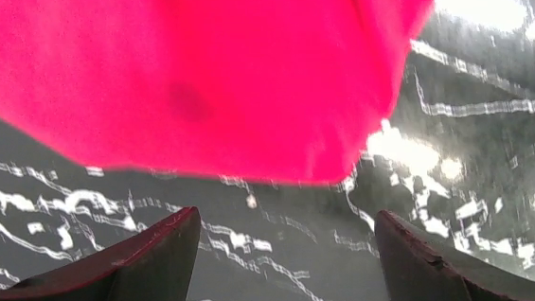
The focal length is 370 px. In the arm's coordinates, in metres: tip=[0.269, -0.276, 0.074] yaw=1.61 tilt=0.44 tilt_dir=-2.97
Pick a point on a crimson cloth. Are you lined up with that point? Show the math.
Crimson cloth: at (245, 59)
Spot straight below the gripper: (294, 170)
Error right in the image: about -0.023 m
Error up in the image: about 0.055 m
Image right, in the arm's axes = (cos(yaw), sin(yaw)) = (cos(1.61), sin(1.61)) = (-0.039, 0.999)
Image up, in the arm's axes = (-sin(yaw), cos(yaw)) = (-0.999, -0.039)
Move = error right * image right + error up * image up = -0.023 * (-0.039, 0.999) + 0.055 * (-0.999, -0.039) = (-0.054, -0.025) m
Target = tip + move = (0.269, -0.276) + (-0.054, -0.025) = (0.215, -0.301) m
Length of the move = sqrt((-0.054)^2 + (-0.025)^2) = 0.060 m
Lined up (within 0.02 m)? 0.060 >= 0.02, so no
